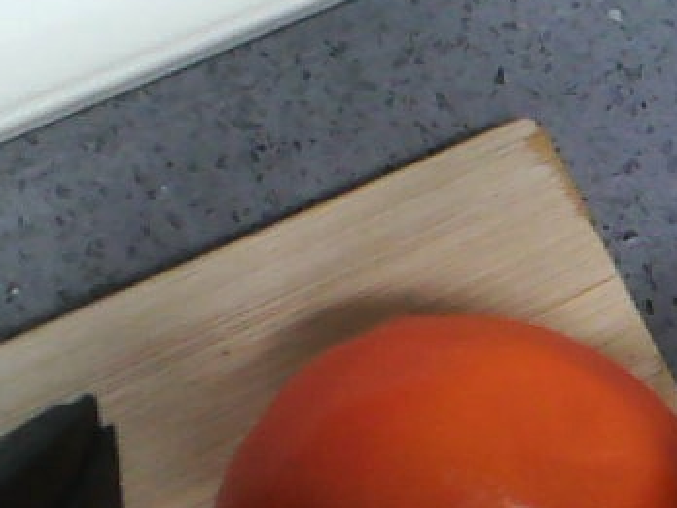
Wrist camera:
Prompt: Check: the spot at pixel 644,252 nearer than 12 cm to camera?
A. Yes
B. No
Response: B

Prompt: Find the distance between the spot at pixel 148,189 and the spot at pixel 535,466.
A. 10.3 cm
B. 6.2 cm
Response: A

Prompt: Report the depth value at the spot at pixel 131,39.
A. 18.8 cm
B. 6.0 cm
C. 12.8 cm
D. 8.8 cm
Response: A

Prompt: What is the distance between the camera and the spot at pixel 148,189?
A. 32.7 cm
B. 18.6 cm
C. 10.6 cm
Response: B

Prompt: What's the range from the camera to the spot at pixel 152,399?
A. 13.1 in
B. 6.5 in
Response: B

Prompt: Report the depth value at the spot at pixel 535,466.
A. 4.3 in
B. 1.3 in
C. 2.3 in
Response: A

